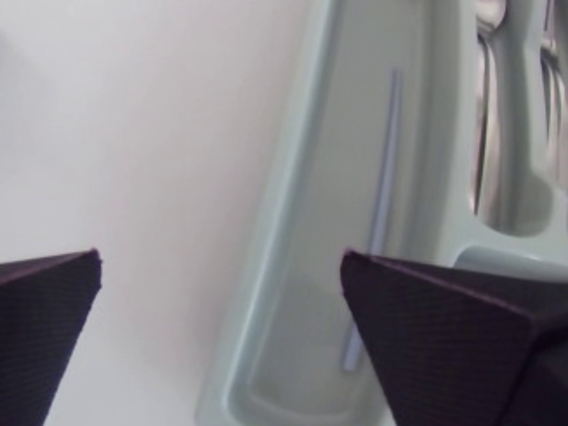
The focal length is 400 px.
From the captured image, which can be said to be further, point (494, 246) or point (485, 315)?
point (494, 246)

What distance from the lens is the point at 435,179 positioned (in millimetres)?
187

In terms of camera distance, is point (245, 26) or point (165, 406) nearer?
point (165, 406)

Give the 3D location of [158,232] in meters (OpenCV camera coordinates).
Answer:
(-0.068, 0.011, 0.210)

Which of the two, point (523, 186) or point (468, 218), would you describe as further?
point (523, 186)

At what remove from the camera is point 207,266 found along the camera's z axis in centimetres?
20.7

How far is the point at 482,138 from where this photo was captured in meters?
0.220

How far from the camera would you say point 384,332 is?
86mm

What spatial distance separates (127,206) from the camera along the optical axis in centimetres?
21.3

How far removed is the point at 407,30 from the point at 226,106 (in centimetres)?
13.4

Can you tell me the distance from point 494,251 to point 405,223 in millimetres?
54

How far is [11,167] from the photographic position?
0.215 meters

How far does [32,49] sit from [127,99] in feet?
0.340

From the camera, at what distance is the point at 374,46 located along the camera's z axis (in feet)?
0.771

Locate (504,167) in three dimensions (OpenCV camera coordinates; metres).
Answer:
(0.138, -0.023, 0.217)

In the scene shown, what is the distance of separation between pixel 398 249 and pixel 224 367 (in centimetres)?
10.7

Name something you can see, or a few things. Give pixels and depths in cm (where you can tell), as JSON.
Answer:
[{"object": "lavender utensil", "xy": [386, 188], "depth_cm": 21.6}, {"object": "grey drawer tray", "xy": [294, 214]}]

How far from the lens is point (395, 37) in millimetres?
237
